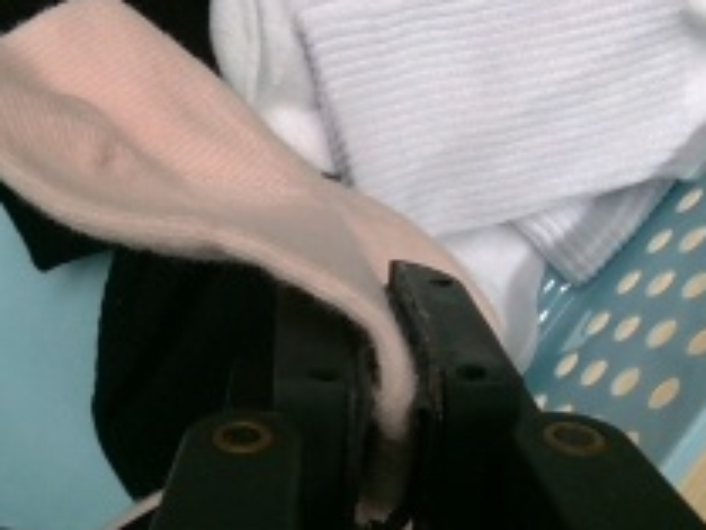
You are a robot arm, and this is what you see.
The range from the camera to the point at (525, 133) is 21 centimetres.
Measured from the camera, the point at (38, 521) is 21 centimetres away.
Along the camera's viewing axis, the point at (670, 123) is 21 centimetres out.
From the lens, the point at (440, 180) is about 21 centimetres away.
The point at (427, 167) sits 21 centimetres from the camera.
In this image, the depth of the point at (248, 92) is roughly 19 centimetres.
The straight-line distance between the point at (670, 123) and the point at (525, 133) is 4 centimetres.
The camera depth at the point at (457, 359) is 9 centimetres.
